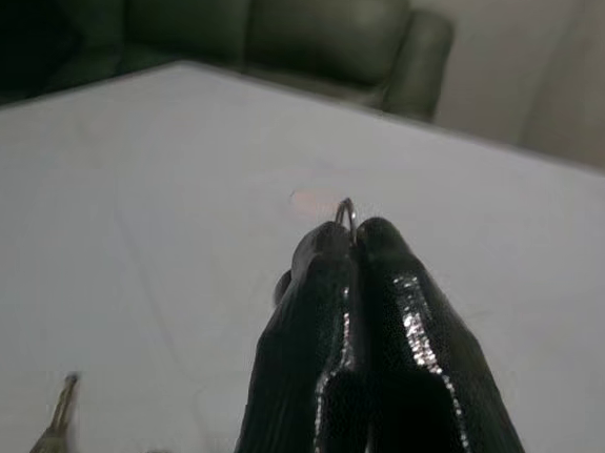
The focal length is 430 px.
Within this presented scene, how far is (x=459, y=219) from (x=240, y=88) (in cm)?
61.7

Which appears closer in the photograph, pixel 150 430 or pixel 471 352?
pixel 471 352

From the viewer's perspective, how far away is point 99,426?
191 mm

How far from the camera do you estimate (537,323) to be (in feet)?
0.976

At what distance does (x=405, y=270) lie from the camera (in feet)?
0.232

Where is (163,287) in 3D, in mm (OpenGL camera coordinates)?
(-88, -38, -272)

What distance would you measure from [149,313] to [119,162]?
0.697 feet

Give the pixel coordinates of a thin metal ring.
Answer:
[344, 211]

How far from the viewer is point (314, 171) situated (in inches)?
18.06

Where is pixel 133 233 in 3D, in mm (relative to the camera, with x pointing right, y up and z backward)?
(-124, -5, -315)

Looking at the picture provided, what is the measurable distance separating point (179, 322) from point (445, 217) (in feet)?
0.912

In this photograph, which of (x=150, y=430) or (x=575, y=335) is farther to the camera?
(x=575, y=335)

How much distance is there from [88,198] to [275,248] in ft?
0.521

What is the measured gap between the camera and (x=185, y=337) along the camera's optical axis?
0.786 ft

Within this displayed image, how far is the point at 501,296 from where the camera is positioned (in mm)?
317

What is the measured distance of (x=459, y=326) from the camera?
0.217ft

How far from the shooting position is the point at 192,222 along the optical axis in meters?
0.341

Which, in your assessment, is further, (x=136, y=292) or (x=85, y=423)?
(x=136, y=292)
